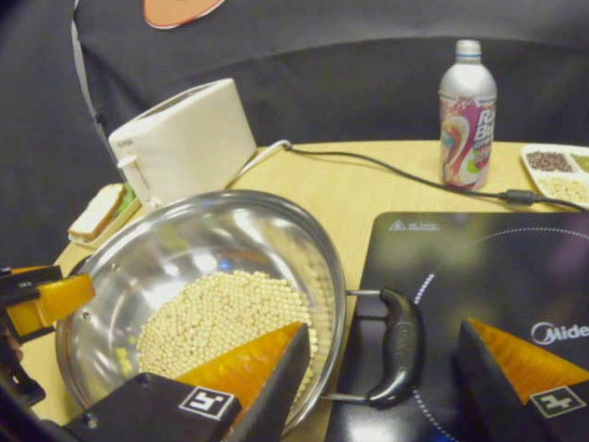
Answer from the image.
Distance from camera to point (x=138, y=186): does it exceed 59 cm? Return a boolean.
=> False
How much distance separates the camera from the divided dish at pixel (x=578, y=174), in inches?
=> Maybe 9.9 in.
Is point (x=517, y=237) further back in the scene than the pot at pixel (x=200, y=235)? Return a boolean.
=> False
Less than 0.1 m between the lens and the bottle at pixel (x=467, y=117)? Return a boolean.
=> False
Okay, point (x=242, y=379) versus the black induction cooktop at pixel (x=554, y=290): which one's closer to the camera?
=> Point (x=242, y=379) is closest.
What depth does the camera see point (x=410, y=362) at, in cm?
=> I'd estimate 12.6 cm.
